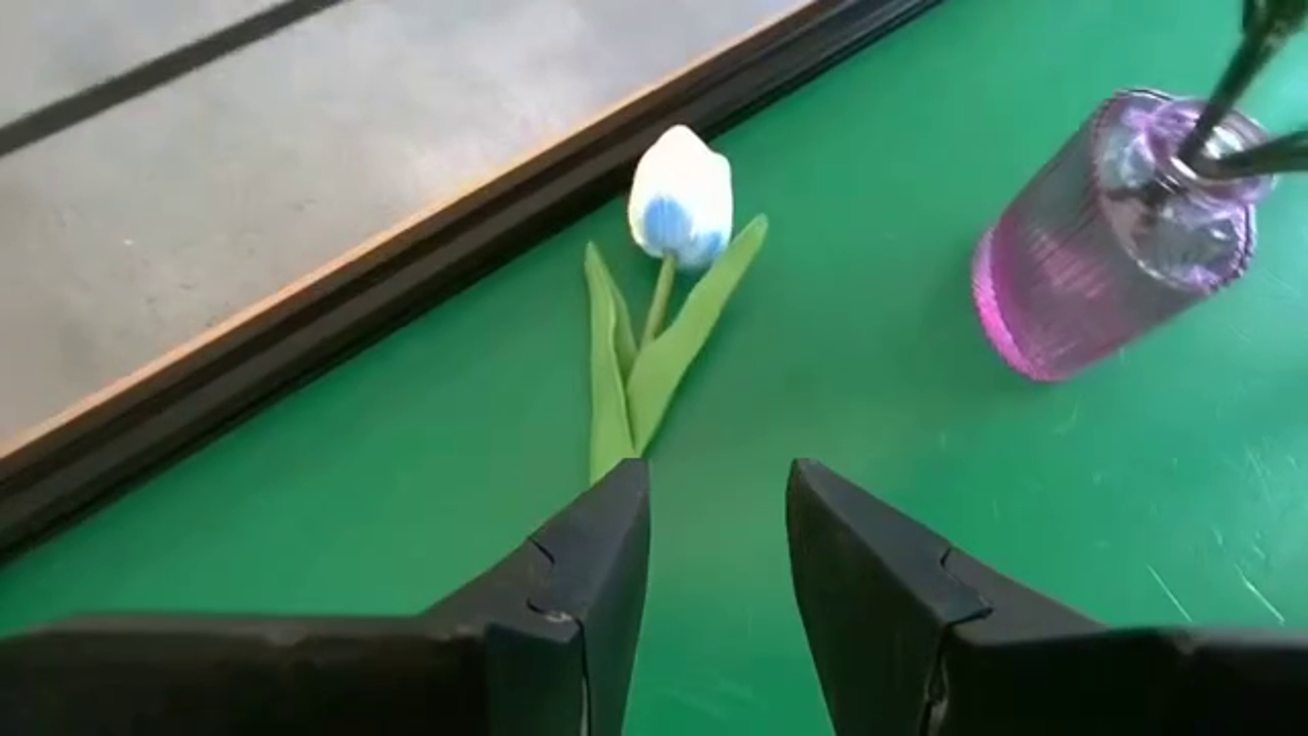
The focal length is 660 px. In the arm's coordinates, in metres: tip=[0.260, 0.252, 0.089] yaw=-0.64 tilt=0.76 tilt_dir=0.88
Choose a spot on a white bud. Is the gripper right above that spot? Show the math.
White bud: at (681, 199)
Spot straight below the gripper: (681, 568)
Error right in the image ≈ 0.000 m
Error up in the image ≈ 0.112 m
Image right, in the arm's axes = (cos(yaw), sin(yaw)) = (cos(-0.64), sin(-0.64)) = (0.802, -0.597)
Image up, in the arm's axes = (-sin(yaw), cos(yaw)) = (0.597, 0.802)
Move = error right × image right + error up × image up = 0.000 × (0.802, -0.597) + 0.112 × (0.597, 0.802) = (0.067, 0.090) m
Target = tip + move = (0.260, 0.252) + (0.067, 0.090) = (0.327, 0.342) m
Distance to move = √(0.067² + 0.090²) = 0.112 m
Lined up (within 0.02 m)? 0.112 ≥ 0.02, so no
